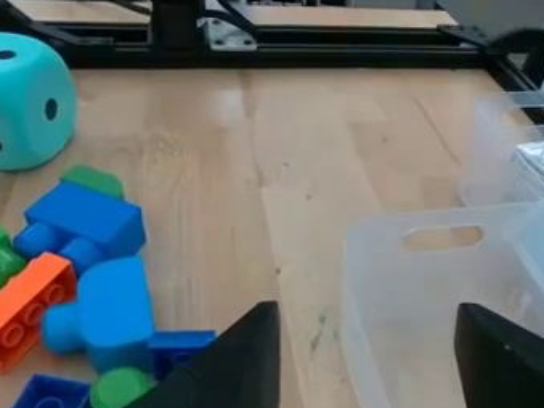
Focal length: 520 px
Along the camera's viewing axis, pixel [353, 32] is 0.638 metres out.
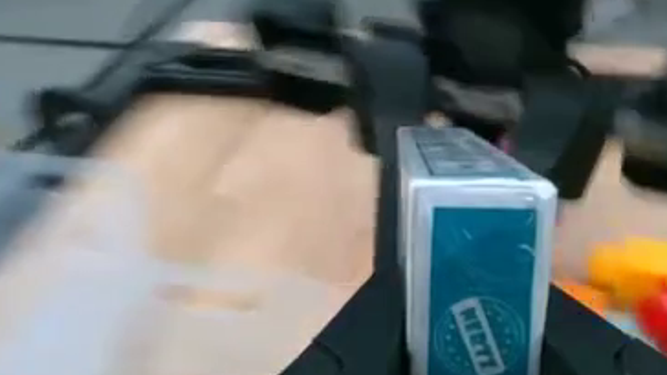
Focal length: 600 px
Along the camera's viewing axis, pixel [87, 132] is 0.556 metres out.
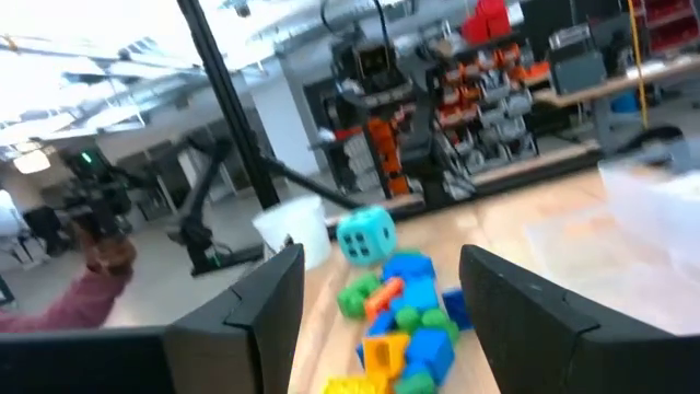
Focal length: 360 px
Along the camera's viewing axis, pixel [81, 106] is 4.403 metres out.
